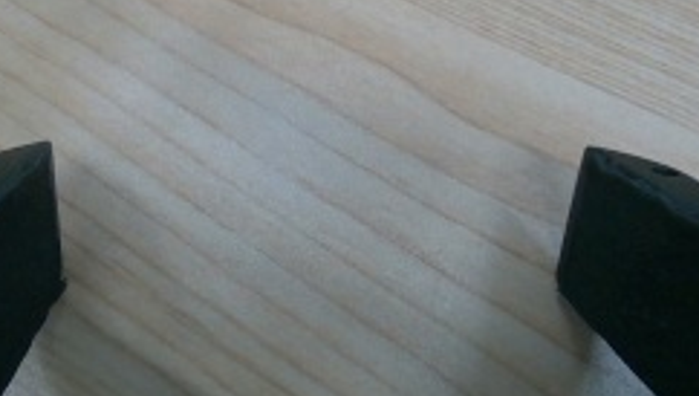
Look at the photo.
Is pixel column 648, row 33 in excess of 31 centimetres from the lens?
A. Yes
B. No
B. No
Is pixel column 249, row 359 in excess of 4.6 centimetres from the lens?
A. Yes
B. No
A. Yes
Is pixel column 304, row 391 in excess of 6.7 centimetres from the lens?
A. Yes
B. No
A. Yes
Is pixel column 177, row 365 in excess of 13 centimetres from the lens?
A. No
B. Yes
A. No
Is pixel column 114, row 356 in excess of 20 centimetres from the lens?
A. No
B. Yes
A. No
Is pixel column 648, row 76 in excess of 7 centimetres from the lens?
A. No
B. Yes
B. Yes
